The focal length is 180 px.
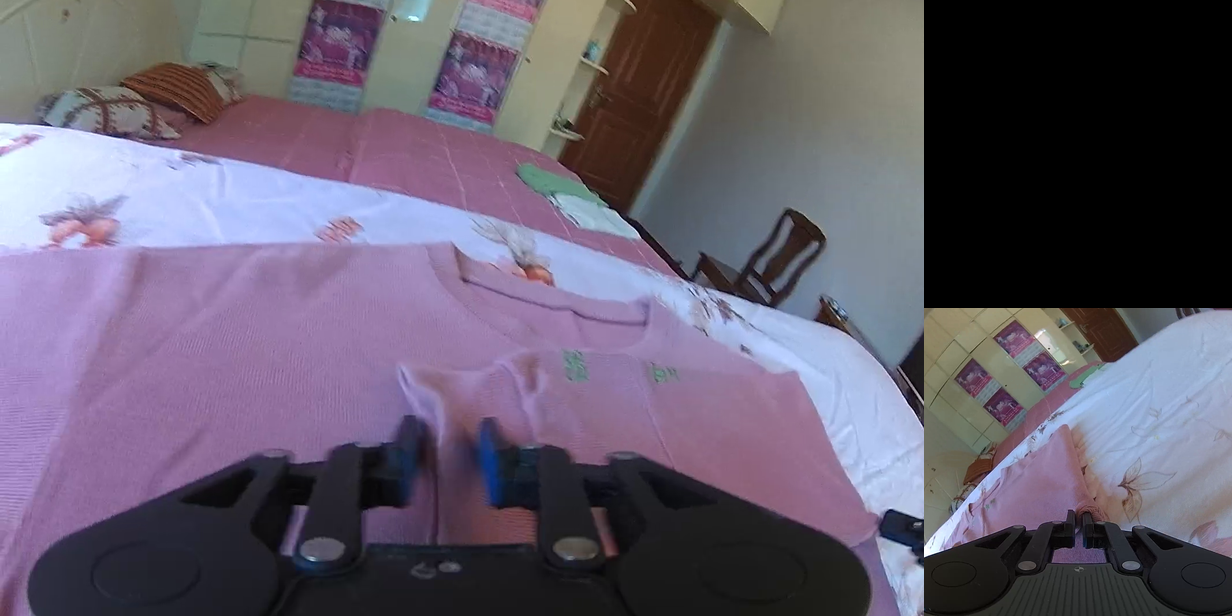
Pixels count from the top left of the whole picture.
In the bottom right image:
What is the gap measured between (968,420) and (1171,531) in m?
2.663

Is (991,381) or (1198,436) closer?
(1198,436)

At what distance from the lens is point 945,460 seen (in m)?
1.640

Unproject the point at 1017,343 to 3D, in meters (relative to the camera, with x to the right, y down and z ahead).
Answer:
(-0.785, -1.544, 1.816)

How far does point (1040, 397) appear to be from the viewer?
7.501ft

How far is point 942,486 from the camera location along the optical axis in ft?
4.571

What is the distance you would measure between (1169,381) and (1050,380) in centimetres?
227.9

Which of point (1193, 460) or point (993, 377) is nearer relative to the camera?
point (1193, 460)

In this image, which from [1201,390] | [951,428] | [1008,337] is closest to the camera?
[1201,390]

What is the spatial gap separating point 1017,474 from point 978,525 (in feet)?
0.488

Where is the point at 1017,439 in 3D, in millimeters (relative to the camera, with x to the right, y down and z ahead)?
(-590, -226, 1639)

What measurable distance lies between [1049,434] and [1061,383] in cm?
162.4

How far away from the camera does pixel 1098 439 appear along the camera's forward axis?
24.3 cm

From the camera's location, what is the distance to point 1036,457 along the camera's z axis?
0.315 metres

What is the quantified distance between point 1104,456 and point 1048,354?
2340 millimetres

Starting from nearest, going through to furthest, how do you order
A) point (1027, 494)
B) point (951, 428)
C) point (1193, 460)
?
1. point (1193, 460)
2. point (1027, 494)
3. point (951, 428)

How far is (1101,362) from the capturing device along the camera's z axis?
4.817ft

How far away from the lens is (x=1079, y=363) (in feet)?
7.188

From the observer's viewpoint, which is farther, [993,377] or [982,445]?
[982,445]

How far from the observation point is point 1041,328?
179.2 centimetres

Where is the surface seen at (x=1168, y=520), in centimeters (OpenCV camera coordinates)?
(6.9, 4.3, 11.6)

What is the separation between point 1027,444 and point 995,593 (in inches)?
15.14

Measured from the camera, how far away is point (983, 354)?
1.748 m
